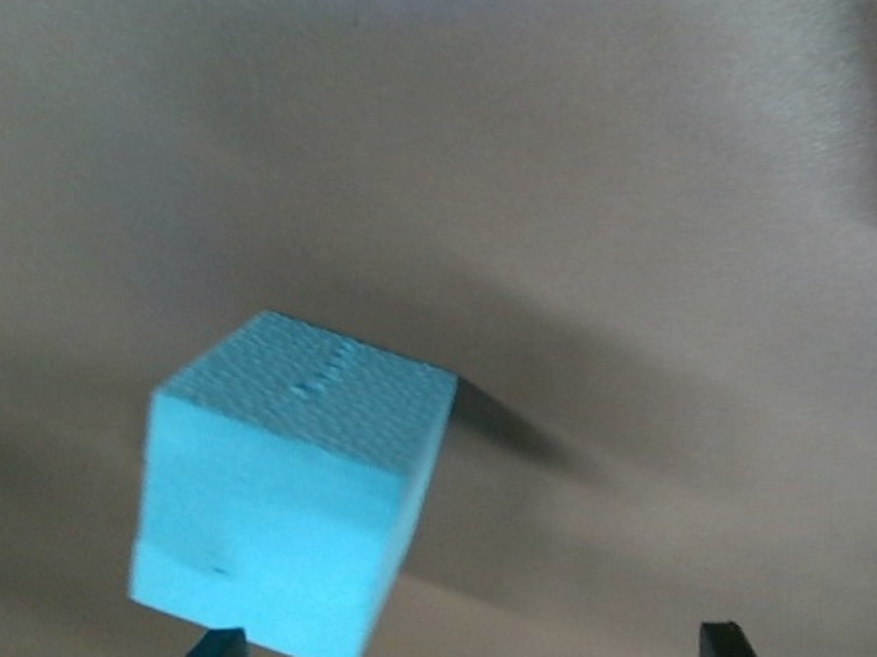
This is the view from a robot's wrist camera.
Input: Trimming one side off the image so that the light blue block at (294, 439) is cut out, which side goes, the right or left?
Output: left
Input: To remove the light blue block at (294, 439) from the shot by discarding one half, right or left, which half goes?
Output: left
